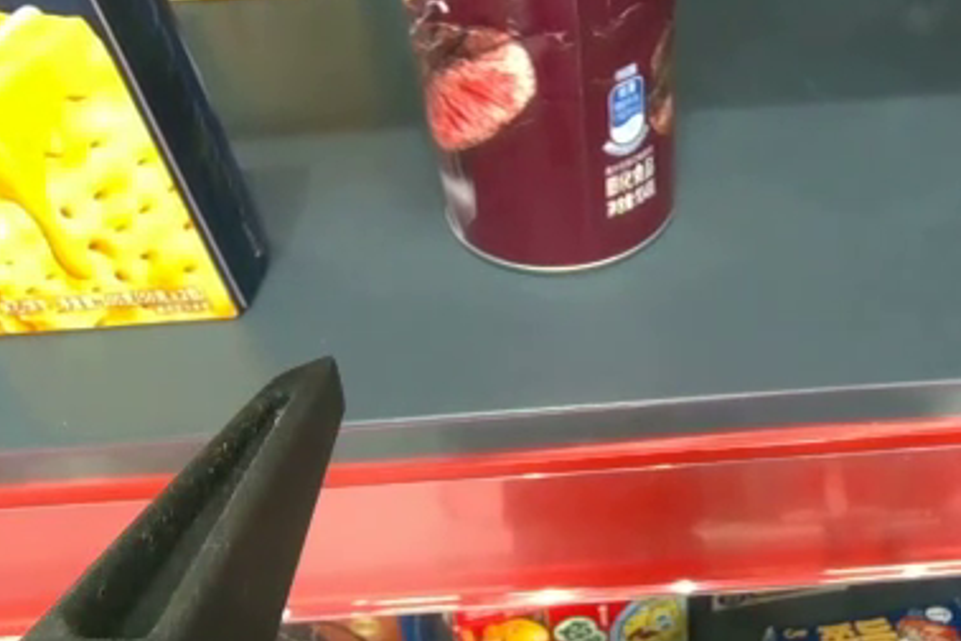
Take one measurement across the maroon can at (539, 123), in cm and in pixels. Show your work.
Actual span ≈ 6.4 cm
Endpoints: (428, 123), (674, 123)
Apparent span = 674 − 428 = 246 px
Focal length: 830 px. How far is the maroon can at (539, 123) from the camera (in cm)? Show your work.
Depth = focal length × actual span ÷ apparent span = 830 × 6.4 ÷ 246 = 21.6 cm
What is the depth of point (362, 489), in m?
0.202
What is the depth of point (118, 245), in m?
0.209
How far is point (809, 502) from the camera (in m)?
0.208
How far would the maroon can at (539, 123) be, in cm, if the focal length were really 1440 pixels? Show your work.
Depth = focal length × actual span ÷ apparent span = 1440 × 6.4 ÷ 246 = 37.5 cm
